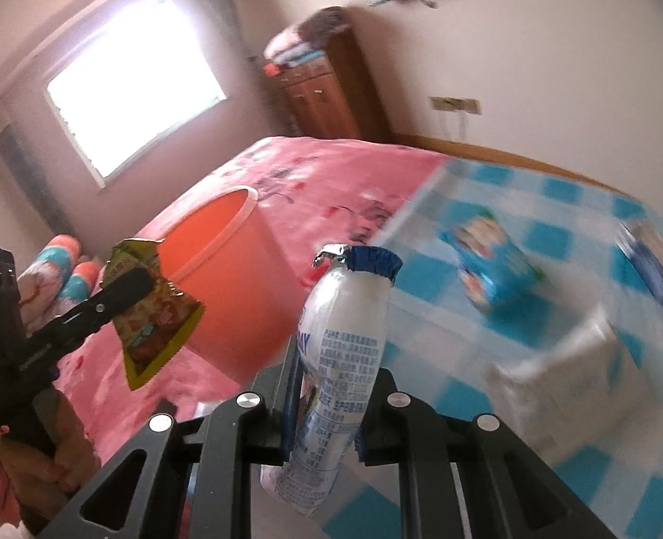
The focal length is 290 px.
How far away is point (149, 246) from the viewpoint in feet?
0.546

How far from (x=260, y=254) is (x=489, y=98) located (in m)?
1.509

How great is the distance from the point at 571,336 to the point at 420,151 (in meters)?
0.666

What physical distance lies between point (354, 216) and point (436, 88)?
1339 mm

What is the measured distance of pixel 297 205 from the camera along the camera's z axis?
78.4cm

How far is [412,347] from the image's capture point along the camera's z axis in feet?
0.817

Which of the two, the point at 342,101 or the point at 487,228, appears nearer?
the point at 487,228

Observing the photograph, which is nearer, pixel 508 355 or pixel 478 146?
pixel 508 355

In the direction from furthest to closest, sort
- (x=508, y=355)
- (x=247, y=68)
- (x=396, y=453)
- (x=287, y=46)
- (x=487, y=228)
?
(x=247, y=68), (x=287, y=46), (x=487, y=228), (x=508, y=355), (x=396, y=453)

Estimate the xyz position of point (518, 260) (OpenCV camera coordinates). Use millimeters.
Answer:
(169, -9, 224)

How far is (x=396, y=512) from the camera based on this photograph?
0.153 m

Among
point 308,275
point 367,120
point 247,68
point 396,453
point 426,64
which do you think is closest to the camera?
point 396,453

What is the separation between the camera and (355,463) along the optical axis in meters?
0.193

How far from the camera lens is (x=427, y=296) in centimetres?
28.0

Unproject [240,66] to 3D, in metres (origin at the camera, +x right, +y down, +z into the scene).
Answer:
(-0.845, -1.893, 2.135)

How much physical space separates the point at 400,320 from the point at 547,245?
18.8cm

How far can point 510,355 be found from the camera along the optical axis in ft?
0.670

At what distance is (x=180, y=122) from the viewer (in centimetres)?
215.6

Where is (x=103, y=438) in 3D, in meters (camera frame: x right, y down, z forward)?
(-0.579, 0.430, 0.471)

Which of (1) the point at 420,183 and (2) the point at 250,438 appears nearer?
(2) the point at 250,438

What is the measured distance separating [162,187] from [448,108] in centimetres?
242.9

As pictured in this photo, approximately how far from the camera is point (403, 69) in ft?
4.808

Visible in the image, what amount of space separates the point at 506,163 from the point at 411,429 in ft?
5.716
